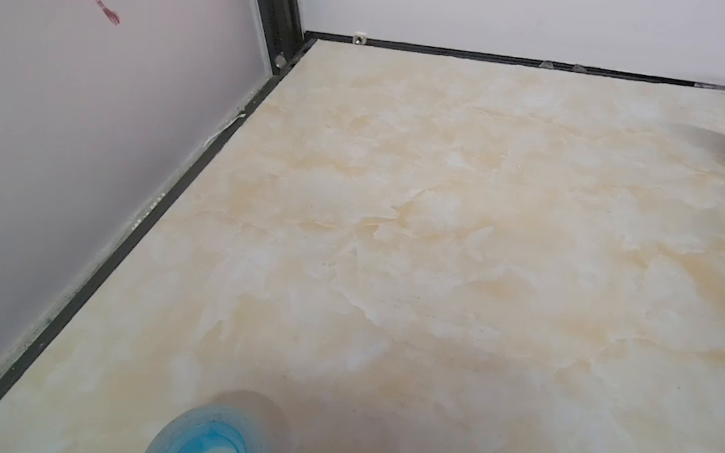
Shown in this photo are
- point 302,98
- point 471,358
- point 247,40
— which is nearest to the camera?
point 471,358

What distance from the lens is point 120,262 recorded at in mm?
269

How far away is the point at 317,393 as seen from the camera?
196mm

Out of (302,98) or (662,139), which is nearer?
(662,139)

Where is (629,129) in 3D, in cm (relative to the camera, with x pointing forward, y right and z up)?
(31.1, 18.9, 6.3)

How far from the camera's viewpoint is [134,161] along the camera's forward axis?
0.337m

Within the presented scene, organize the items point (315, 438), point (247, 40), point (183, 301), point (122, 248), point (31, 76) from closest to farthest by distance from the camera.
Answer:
point (315, 438) → point (183, 301) → point (31, 76) → point (122, 248) → point (247, 40)

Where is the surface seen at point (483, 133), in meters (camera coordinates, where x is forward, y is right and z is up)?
(0.318, 0.087, 0.062)

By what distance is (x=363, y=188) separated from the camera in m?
0.287

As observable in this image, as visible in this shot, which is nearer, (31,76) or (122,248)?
(31,76)

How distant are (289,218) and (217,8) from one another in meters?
0.226

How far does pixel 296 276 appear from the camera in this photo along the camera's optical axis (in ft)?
0.792

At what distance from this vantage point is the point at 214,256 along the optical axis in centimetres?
25.5

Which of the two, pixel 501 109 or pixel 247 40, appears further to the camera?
pixel 247 40

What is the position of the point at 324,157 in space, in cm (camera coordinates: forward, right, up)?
(31.0, -2.6, 4.5)

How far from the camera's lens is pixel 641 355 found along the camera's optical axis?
199mm

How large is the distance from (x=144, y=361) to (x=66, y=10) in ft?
0.675

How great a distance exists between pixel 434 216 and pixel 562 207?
3.02 inches

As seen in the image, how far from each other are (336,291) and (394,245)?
0.043 metres

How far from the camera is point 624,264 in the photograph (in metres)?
0.234

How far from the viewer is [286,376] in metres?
0.203

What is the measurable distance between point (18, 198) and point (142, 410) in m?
0.156

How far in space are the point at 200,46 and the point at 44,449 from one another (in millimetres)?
302
